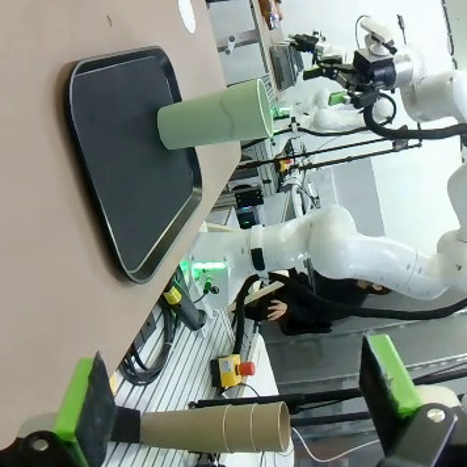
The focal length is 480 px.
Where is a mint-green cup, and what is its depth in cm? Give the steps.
Pixel: (234, 113)
Opposite edges: (210, 95), (218, 141)
Apparent size = √((218 - 210)² + (141 - 95)²) = 47 px
Physical size ≈ 6.7 cm
Distance = focal length · physical size / apparent size = 480 · 6.7 / 47 = 68.4 cm
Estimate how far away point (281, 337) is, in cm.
419.7
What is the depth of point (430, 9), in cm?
338.6
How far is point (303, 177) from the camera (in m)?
3.027
